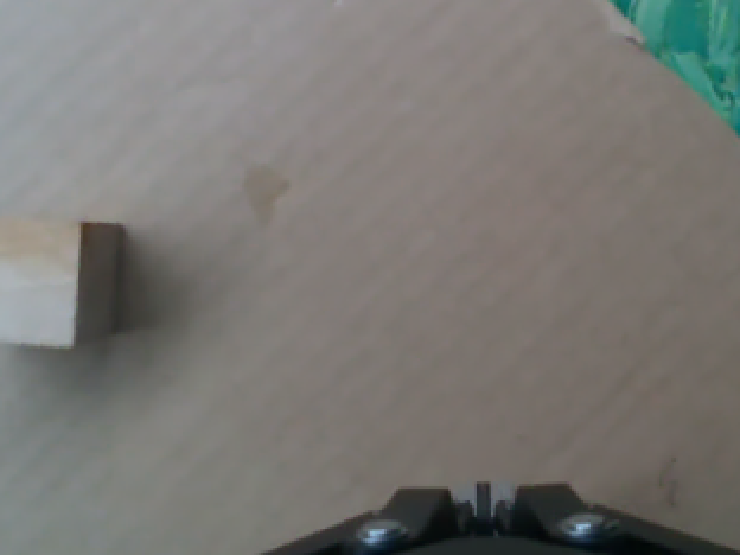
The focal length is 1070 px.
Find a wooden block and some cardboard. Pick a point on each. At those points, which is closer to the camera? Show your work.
Wooden block: at (34, 264), depth ≈ 25.8 cm
Cardboard: at (240, 39), depth ≈ 29.2 cm
Compare the depths: 25.8 < 29.2
Closer to the camera: wooden block
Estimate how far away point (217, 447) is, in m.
0.289
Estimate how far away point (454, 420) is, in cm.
29.2
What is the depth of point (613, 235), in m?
0.296
